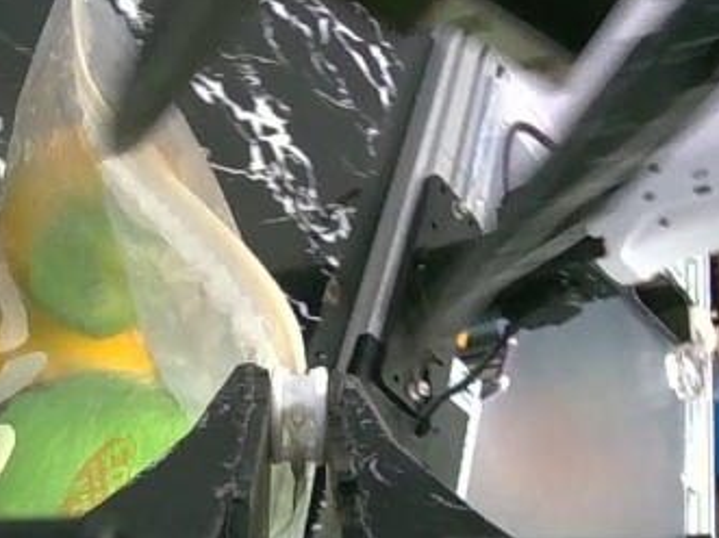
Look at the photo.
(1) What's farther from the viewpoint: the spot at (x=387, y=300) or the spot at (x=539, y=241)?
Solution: Of the spot at (x=387, y=300) and the spot at (x=539, y=241), the more remote from the camera is the spot at (x=387, y=300).
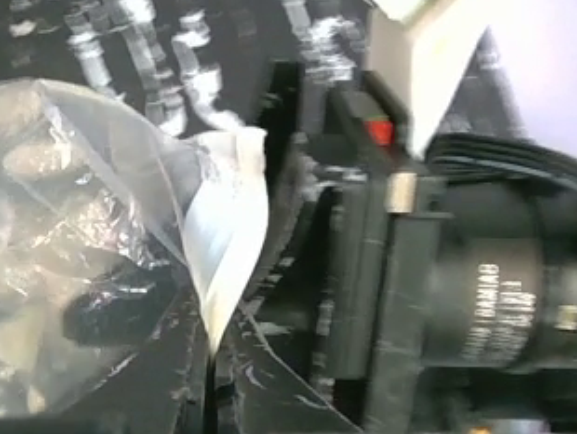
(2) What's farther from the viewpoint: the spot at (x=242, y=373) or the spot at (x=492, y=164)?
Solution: Of the spot at (x=242, y=373) and the spot at (x=492, y=164), the more remote from the camera is the spot at (x=492, y=164).
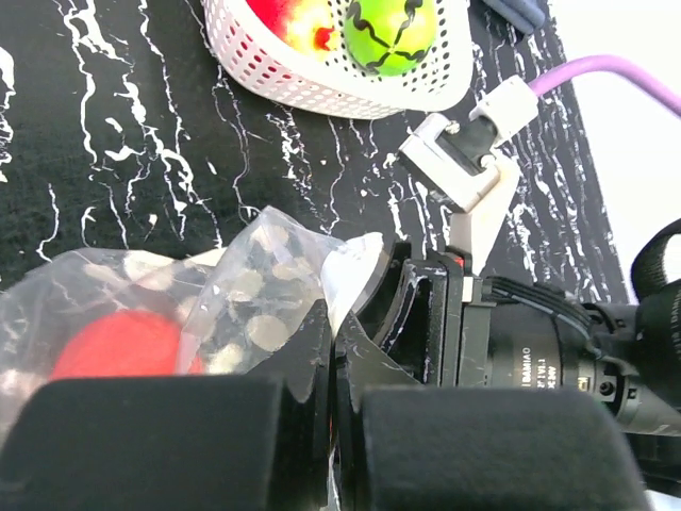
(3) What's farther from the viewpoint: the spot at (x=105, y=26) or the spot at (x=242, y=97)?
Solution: Of the spot at (x=105, y=26) and the spot at (x=242, y=97), the more remote from the camera is the spot at (x=242, y=97).
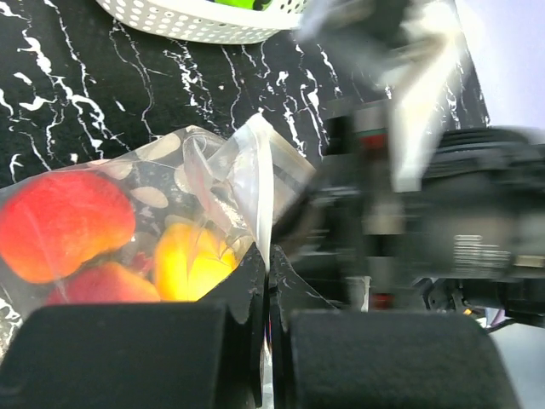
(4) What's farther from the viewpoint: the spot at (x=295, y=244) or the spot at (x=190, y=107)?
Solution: Of the spot at (x=295, y=244) and the spot at (x=190, y=107), the more remote from the camera is the spot at (x=190, y=107).
